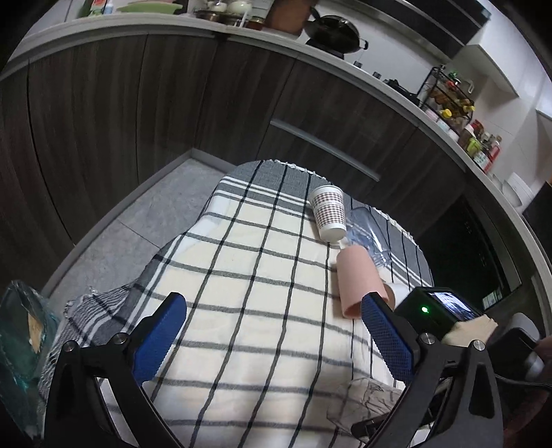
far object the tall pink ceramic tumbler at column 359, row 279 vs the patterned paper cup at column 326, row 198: patterned paper cup
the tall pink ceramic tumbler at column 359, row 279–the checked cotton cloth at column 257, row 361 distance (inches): 7.2
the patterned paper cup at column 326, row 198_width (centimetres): 5.8
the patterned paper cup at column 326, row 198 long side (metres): 0.112
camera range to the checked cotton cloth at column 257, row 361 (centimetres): 22.4
